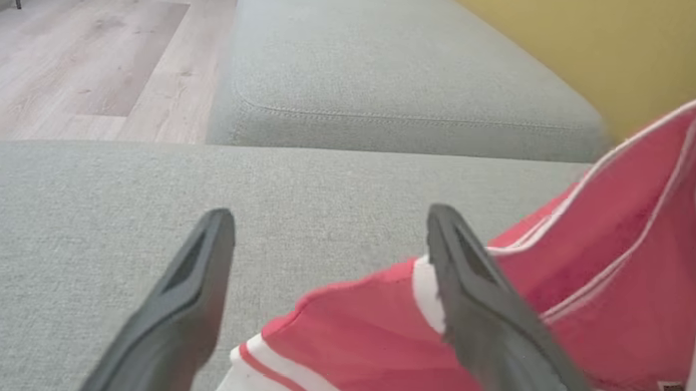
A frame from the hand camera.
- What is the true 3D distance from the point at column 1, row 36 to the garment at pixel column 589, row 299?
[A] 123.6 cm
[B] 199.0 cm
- [B]
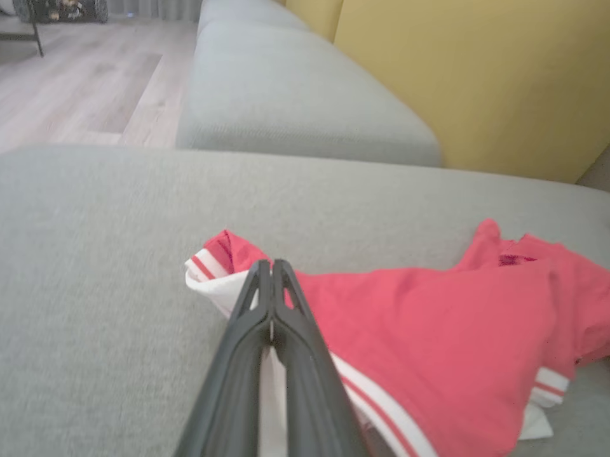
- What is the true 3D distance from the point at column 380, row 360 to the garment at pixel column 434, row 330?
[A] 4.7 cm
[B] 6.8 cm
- [A]
